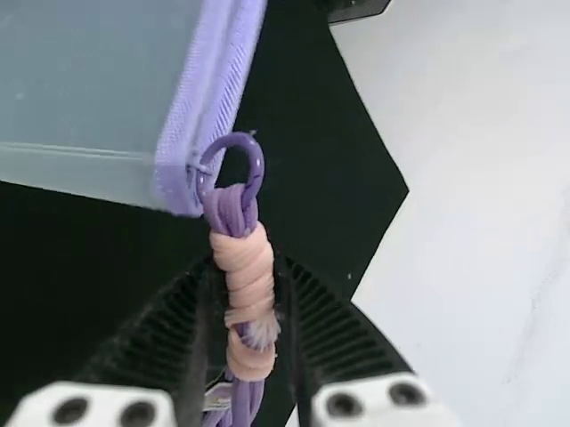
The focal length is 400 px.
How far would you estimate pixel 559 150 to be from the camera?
0.60m

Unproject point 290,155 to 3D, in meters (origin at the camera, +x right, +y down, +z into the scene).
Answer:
(0.012, -0.060, 0.444)

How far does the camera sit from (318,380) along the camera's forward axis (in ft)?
0.27

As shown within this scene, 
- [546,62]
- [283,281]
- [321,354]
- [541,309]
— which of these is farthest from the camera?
[546,62]

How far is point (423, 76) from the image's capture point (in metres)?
0.80

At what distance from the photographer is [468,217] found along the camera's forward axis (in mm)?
619

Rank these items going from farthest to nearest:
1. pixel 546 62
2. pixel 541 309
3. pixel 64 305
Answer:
pixel 546 62 > pixel 541 309 > pixel 64 305

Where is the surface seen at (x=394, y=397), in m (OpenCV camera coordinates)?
(0.022, 0.036, 0.078)

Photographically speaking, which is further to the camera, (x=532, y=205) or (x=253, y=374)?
(x=532, y=205)

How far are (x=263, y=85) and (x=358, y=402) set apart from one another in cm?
36.6

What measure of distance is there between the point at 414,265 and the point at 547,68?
40.4 cm

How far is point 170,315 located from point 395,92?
808 millimetres

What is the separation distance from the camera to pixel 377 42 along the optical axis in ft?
3.07

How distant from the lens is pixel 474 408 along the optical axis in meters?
0.51

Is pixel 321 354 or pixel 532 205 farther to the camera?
pixel 532 205

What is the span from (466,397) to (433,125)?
17.56 inches

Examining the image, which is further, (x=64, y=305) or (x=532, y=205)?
(x=532, y=205)

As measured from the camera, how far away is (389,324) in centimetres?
59.1

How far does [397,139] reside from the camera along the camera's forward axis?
75.2 centimetres

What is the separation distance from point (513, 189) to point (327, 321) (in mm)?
614

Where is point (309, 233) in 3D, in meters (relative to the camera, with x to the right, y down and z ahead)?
(0.036, 0.029, 0.485)

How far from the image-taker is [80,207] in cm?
30.8

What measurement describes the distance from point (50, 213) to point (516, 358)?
547 millimetres
